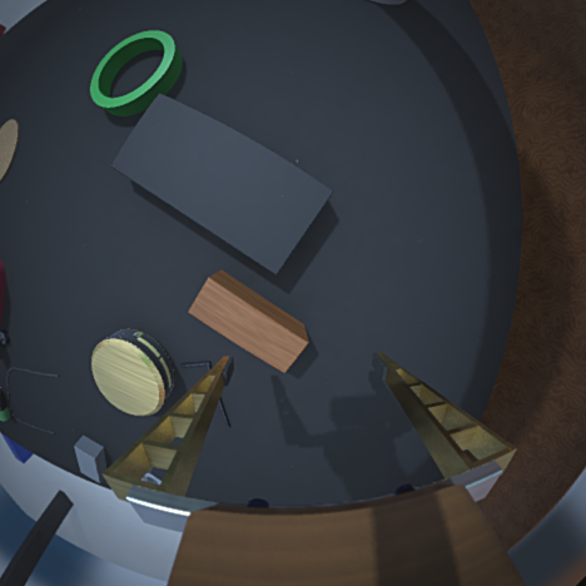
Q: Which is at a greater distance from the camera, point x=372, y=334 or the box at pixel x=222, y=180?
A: Point x=372, y=334
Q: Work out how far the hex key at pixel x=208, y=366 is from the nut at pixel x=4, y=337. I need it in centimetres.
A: About 34 cm
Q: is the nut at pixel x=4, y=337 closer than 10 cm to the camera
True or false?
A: False
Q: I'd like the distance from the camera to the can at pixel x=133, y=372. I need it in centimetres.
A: About 19 cm
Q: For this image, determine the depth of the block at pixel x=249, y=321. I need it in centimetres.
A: About 18 cm
